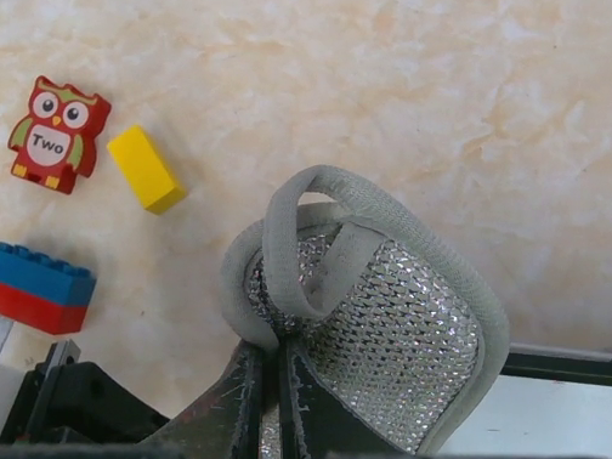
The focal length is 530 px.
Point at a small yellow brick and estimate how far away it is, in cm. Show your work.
Pixel: (147, 168)
Edge pixels: (120, 133), (170, 207)
Apparent size = sqrt((170 - 120)^2 + (207 - 133)^2) = 89 px
Actual size ≈ 5.5 cm
Depth = focal length * actual size / apparent size = 530 * 5.5 / 89 = 32.8 cm
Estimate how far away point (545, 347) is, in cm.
30.9
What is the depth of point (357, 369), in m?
0.149
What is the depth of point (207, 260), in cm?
34.4
